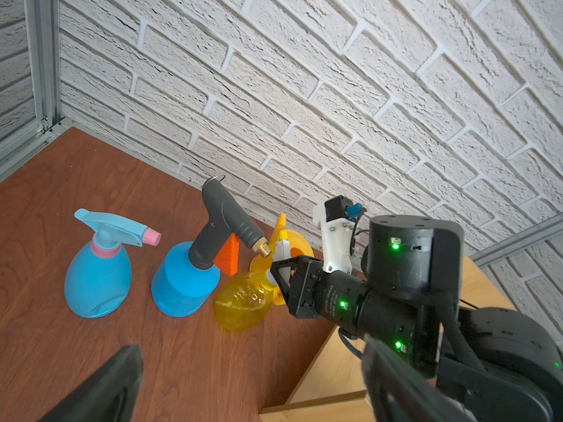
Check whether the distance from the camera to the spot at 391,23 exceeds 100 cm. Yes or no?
no
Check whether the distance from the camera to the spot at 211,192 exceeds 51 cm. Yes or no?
no
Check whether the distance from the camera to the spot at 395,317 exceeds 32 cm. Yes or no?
no
